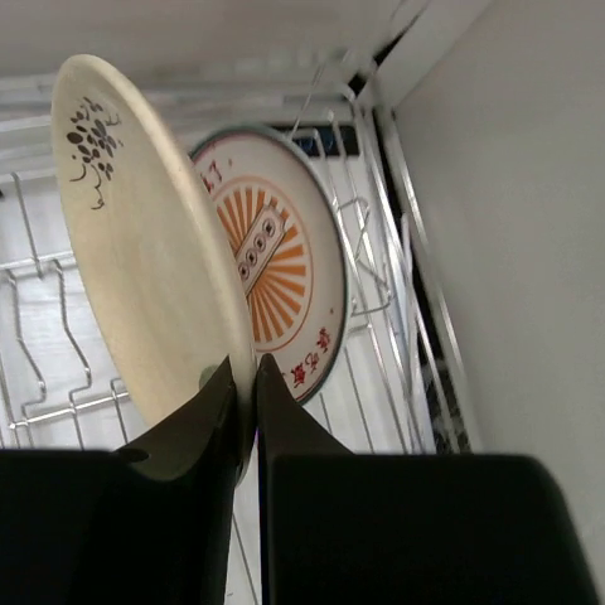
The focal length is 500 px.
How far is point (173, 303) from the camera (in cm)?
19.4
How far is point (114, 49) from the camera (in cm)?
35.8
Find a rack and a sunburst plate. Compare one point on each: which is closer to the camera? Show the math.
Rack: at (34, 380), depth ~ 36.1 cm
Sunburst plate: at (291, 270), depth ~ 29.2 cm
Depths: 29.2 < 36.1
Closer: sunburst plate
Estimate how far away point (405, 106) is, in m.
0.464
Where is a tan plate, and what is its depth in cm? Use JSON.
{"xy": [140, 279], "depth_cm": 20.9}
